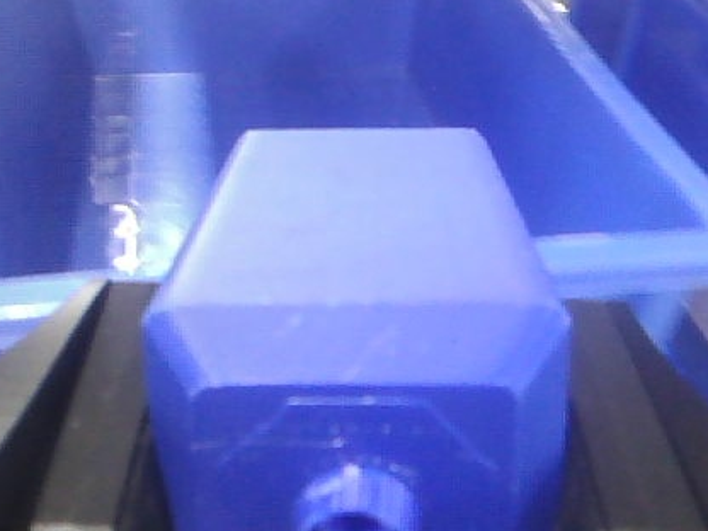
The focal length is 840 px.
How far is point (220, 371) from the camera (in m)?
0.077
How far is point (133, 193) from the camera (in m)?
0.610
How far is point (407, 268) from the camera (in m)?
0.092
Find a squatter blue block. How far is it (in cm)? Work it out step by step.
Location: (354, 274)
Edges: (147, 370), (567, 370)
Apparent size = 567 - 147 = 420 px
True size ≈ 4.2 cm
Depth = focal length × true size / apparent size = 840 × 4.2 / 420 = 8.4 cm
